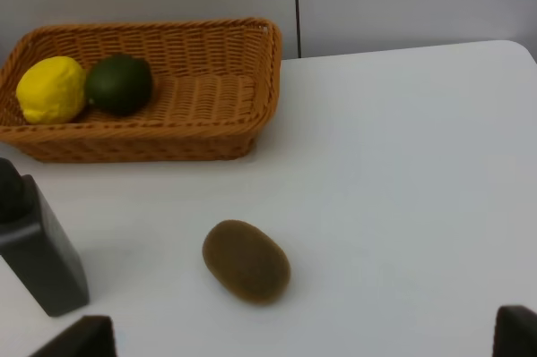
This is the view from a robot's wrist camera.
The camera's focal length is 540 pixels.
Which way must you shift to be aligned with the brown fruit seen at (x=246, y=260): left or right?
Confirmed: left.
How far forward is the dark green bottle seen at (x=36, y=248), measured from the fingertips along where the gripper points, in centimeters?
24.2 centimeters.
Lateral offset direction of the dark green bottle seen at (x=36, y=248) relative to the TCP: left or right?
The dark green bottle seen at (x=36, y=248)? left.
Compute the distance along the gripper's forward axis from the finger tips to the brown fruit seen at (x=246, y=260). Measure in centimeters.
27.7 centimeters from the fingertips.
